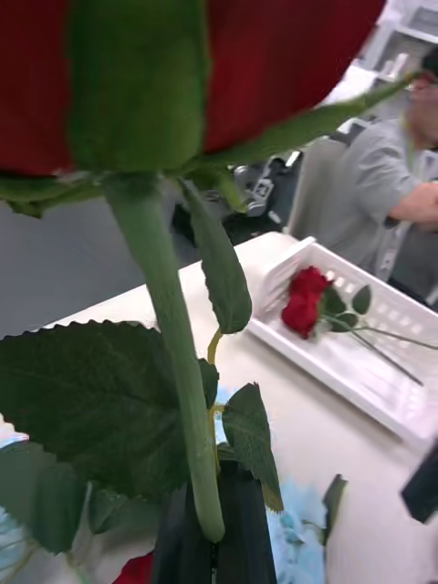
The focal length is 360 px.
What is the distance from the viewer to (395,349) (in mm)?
739

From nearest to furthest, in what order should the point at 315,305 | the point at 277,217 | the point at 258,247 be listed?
the point at 315,305 < the point at 258,247 < the point at 277,217

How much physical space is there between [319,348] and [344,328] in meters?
0.074

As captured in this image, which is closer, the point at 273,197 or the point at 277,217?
the point at 273,197

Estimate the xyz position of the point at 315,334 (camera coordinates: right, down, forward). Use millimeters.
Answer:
(189, 81, 688)

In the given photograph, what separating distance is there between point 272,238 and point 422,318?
0.437 metres

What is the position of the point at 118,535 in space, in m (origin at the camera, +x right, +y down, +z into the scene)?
(-0.094, 0.231, 0.335)

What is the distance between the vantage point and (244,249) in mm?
887

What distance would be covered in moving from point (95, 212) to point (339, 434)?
224.0 centimetres

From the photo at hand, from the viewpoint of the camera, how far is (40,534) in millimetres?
263

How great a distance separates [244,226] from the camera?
2.422 metres

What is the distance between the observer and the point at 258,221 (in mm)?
2581

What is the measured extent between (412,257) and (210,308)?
10.888 feet

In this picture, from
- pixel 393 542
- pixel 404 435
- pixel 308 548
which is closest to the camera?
pixel 308 548

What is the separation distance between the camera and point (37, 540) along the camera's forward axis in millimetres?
262

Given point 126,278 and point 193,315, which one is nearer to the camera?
point 193,315

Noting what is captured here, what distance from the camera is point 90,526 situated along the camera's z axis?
1.007ft

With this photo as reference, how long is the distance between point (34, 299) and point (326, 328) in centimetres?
136.8

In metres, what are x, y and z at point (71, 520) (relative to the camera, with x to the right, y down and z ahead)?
(-0.116, 0.183, 0.283)

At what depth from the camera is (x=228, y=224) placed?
7.726 ft

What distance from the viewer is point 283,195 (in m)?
2.338

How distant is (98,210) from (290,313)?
6.831ft

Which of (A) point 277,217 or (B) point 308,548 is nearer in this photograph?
(B) point 308,548
